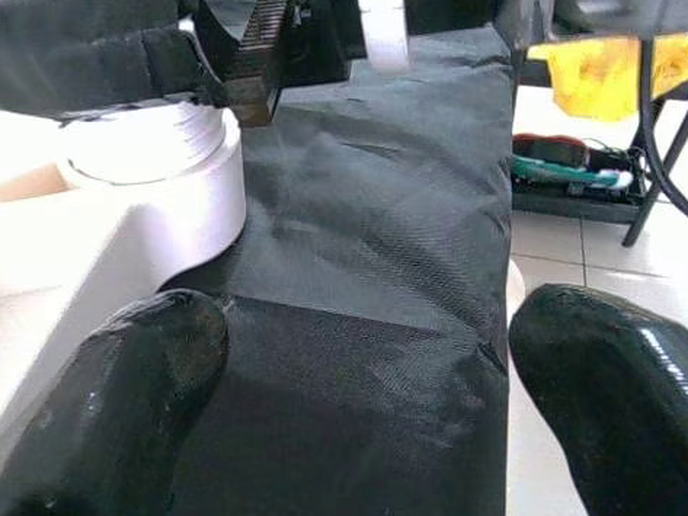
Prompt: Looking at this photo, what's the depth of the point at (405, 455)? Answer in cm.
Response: 13.9 cm

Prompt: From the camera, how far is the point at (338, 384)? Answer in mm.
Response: 153 mm

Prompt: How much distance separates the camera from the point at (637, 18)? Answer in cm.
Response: 11.6 cm

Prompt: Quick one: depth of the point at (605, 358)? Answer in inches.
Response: 3.0 in

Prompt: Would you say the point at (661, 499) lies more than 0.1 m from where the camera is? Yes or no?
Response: no

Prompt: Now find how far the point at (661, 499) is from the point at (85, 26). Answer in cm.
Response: 13.1 cm

